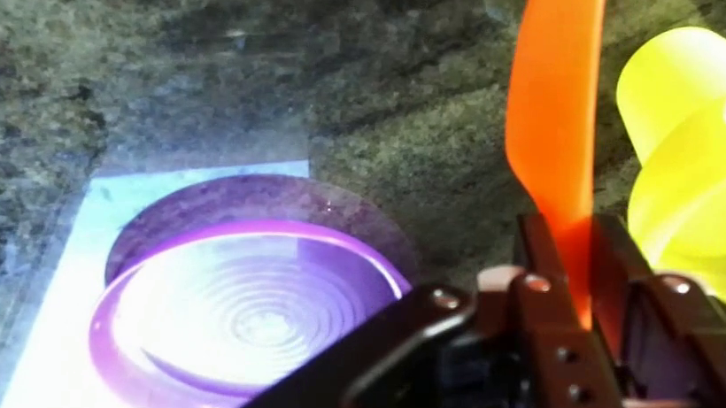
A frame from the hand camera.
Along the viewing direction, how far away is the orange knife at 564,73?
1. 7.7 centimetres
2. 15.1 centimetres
2

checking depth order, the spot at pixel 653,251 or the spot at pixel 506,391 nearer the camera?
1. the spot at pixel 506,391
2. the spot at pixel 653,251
1

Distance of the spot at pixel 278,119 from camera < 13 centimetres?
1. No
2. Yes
1

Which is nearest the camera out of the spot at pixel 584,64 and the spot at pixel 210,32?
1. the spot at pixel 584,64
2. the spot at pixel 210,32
1

